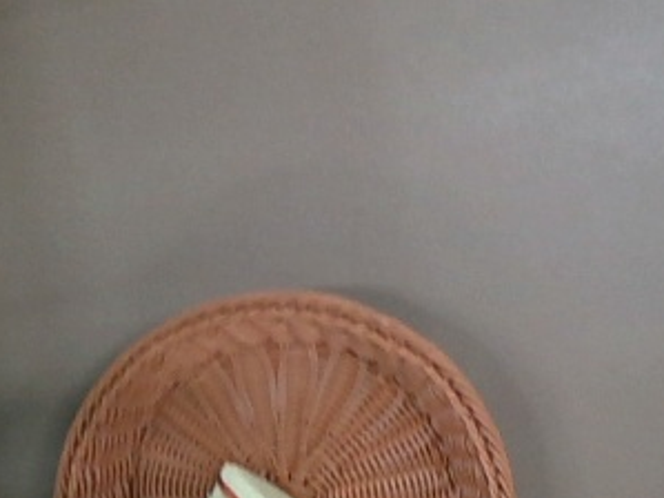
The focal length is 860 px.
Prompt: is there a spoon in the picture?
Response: no, there isn't one

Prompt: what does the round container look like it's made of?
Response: it seems to be made of wicker or a wicker-like plastic.

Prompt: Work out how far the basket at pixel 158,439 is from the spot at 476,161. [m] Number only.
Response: 0.285

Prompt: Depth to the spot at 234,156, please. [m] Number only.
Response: 0.588

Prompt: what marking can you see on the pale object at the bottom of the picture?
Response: a reddish stripe

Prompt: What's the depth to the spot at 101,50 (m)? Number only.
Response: 0.591

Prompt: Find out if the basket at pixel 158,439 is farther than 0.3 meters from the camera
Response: Yes

